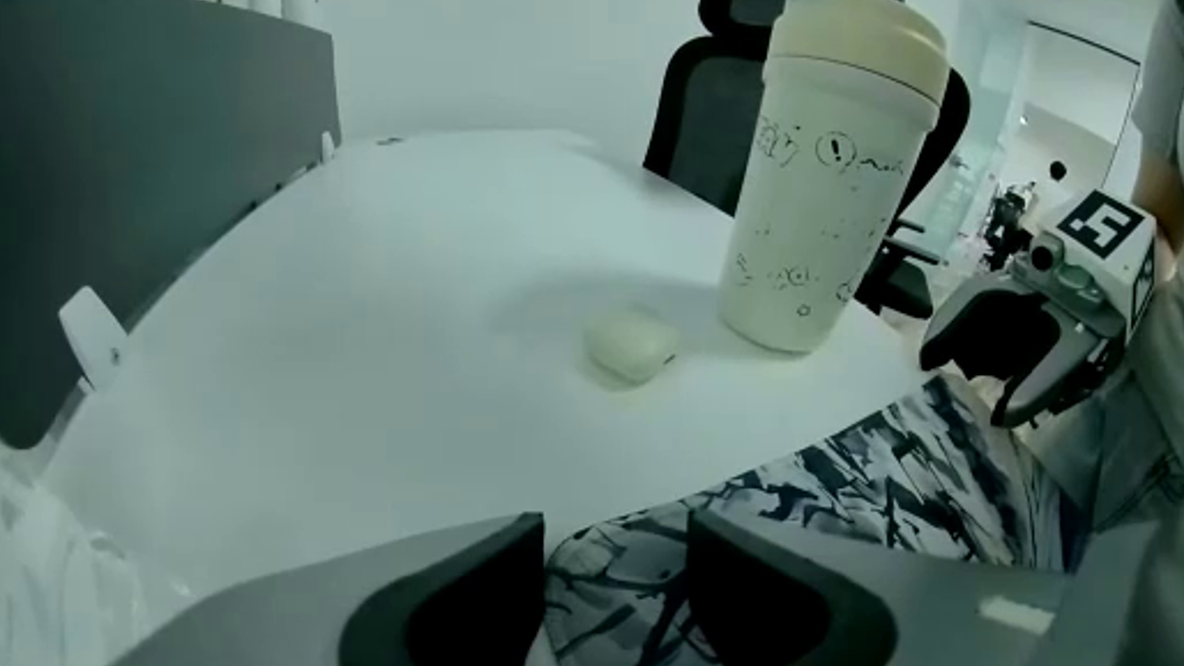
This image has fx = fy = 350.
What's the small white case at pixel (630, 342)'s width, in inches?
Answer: 1.7in
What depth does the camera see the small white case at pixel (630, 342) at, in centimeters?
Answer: 16.5cm
